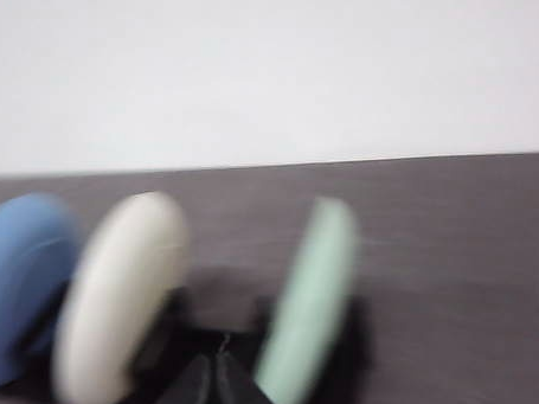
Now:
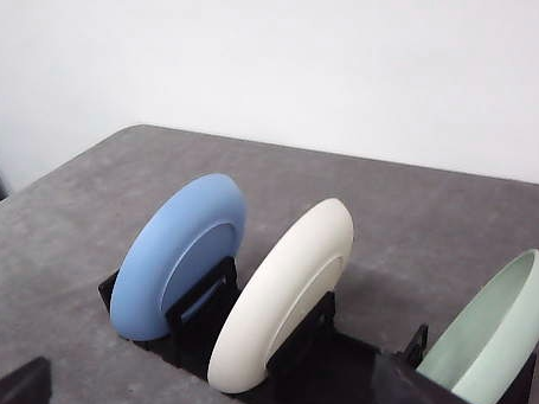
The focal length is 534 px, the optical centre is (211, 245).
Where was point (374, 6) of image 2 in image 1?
[165, 25]
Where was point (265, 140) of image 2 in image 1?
[96, 169]
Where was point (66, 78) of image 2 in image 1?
out of view
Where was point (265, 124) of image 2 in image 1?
[92, 153]
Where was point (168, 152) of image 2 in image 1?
out of view
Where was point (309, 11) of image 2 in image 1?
[107, 37]
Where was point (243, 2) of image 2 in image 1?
[41, 37]
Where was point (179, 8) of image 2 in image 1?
out of view
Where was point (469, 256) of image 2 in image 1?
[295, 233]
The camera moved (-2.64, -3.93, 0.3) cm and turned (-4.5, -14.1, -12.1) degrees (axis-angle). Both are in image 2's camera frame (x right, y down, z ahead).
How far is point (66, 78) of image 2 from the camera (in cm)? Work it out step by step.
Same point in image 1: out of view, so can't triangulate
Estimated depth ~ 121.1 cm
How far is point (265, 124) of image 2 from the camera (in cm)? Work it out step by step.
Same point in image 1: (92, 153)
Lens distortion: small
Corrected for the turn = (92, 153) rotated by (4.5, 14.1, 12.1) degrees = (250, 102)
Parallax in y = 102 - 124 = -22 px
Pixels from centre = 102 - 245 = -143 px
Depth = (focal length * move down - pixels from centre * move ahead) / parallax = (534 * (-3.93) - (-143) * 0.3) / (-22) = (-2098.62 - (-42.9)) / (-22) = -2055.72 / (-22) = 93.4 cm
